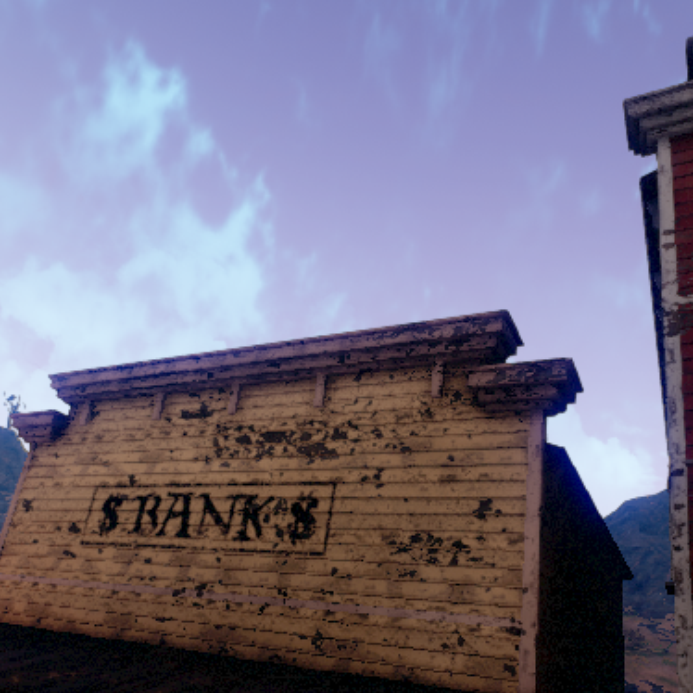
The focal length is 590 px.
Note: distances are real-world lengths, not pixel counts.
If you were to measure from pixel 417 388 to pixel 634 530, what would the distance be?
49.1 meters

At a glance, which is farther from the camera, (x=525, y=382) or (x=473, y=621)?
(x=525, y=382)

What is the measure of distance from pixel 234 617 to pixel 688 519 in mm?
5963

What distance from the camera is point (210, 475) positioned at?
945cm

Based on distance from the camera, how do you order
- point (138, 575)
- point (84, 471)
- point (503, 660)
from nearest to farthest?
point (503, 660)
point (138, 575)
point (84, 471)

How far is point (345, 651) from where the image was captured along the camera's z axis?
692 cm

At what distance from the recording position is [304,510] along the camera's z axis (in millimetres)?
8232

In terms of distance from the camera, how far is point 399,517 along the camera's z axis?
7474mm

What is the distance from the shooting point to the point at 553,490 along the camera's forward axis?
7.15 m

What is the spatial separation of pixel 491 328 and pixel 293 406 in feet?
10.8

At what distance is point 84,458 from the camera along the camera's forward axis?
11.2 m

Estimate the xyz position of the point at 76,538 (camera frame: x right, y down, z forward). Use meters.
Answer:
(-4.67, 3.37, 10.29)

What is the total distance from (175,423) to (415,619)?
5628 mm

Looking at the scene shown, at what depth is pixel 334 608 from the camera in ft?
23.8

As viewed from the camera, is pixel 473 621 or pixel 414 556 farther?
pixel 414 556

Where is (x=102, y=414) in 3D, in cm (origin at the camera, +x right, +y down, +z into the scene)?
(-457, 134, 1152)

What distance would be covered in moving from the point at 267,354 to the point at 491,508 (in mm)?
4424

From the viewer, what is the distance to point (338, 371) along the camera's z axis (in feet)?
29.6

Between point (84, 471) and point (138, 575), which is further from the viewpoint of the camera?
point (84, 471)

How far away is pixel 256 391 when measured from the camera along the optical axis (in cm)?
981

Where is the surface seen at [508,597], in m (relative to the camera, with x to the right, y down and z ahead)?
(1.86, 2.87, 6.30)

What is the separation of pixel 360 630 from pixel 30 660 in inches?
170

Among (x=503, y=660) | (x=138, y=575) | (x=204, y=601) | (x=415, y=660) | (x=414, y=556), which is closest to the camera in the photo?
(x=503, y=660)
